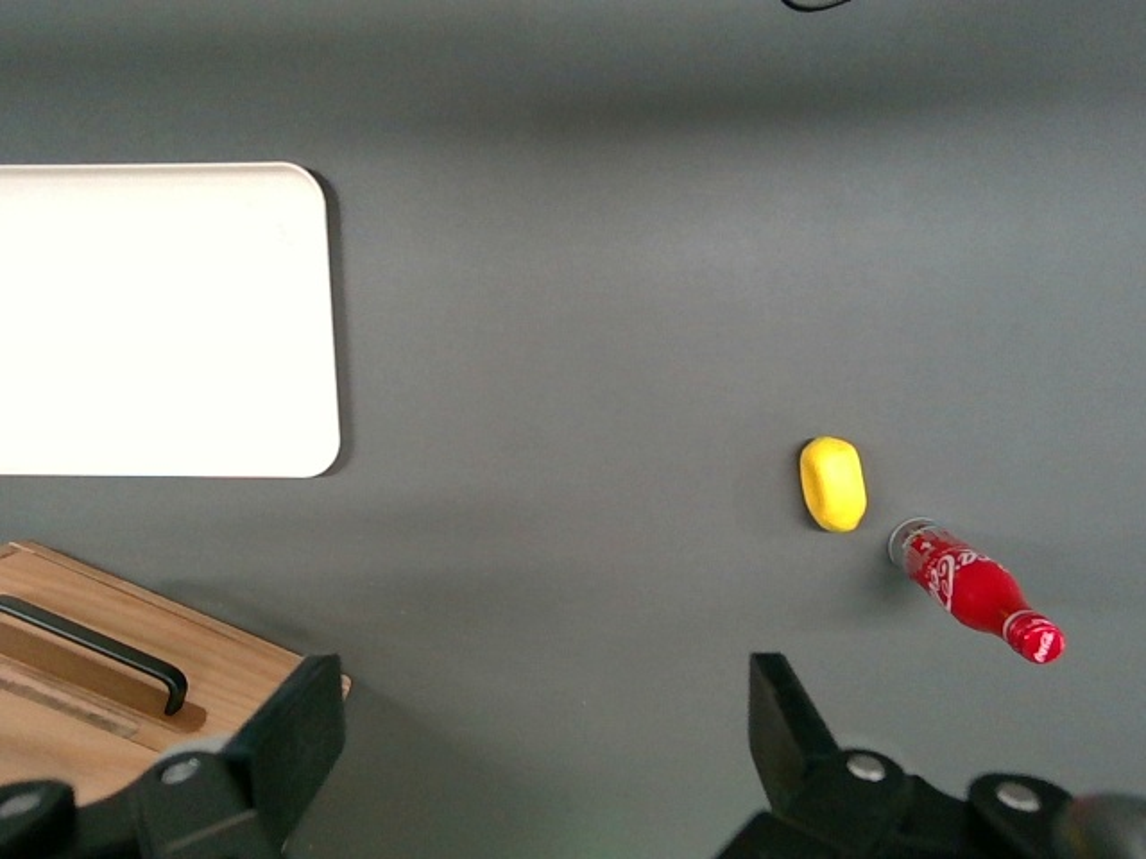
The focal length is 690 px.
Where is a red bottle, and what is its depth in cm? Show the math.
Pixel: (973, 586)
Opposite edges: (956, 618), (999, 565)
Apparent size = √((999 − 956)² + (618 − 565)²) = 68 px
Actual size ≈ 4.9 cm
Depth = focal length × actual size ÷ apparent size = 690 × 4.9 ÷ 68 = 49.7 cm
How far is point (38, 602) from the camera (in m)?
0.549
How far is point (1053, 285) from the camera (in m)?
0.567
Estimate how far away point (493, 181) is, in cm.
56.4
